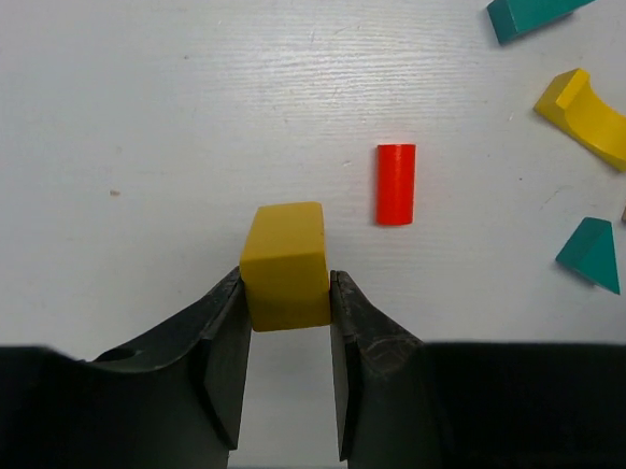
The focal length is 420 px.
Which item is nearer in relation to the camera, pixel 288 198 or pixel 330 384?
pixel 288 198

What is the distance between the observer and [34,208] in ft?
0.932

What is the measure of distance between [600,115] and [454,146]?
90 millimetres

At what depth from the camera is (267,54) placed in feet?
0.879

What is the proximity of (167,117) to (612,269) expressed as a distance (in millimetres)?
302

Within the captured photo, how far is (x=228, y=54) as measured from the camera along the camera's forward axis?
0.879ft

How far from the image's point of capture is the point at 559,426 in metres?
0.030

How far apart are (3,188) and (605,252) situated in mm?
397

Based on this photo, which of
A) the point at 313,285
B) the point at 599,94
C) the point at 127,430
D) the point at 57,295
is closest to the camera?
the point at 127,430

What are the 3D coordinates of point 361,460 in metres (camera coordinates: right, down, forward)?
(0.009, 0.043, 0.080)

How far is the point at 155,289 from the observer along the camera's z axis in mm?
294

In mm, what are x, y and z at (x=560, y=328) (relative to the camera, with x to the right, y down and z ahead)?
(176, 67, 300)

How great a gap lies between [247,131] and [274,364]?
6.45 inches

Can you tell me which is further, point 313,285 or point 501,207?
point 501,207

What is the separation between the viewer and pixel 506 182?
283 millimetres

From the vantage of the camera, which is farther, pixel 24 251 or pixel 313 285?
pixel 24 251

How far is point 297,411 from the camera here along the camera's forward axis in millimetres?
311

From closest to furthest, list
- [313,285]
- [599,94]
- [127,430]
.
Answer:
[127,430] < [313,285] < [599,94]

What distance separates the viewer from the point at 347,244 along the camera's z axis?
289 millimetres

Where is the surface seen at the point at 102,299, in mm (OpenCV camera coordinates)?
(-149, 46, 295)

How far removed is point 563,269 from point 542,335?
0.049 m

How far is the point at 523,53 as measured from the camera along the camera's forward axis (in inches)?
10.57

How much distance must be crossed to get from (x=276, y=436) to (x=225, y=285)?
0.232 metres
